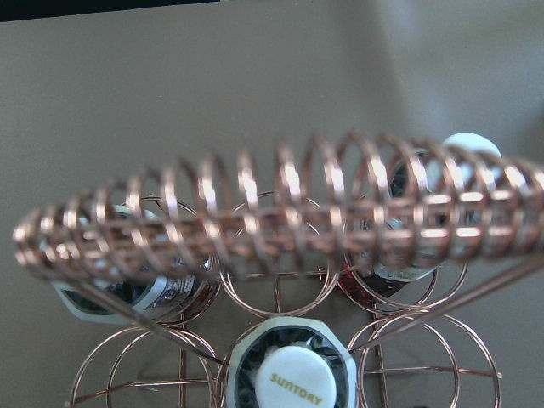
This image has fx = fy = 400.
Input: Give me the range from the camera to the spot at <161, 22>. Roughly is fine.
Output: 471 mm.
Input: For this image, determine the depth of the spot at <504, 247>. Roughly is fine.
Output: 82 mm.
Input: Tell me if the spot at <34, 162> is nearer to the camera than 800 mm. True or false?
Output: True.
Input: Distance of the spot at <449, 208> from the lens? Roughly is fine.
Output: 82 mm.
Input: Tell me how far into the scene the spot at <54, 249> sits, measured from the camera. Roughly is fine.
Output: 82 mm.
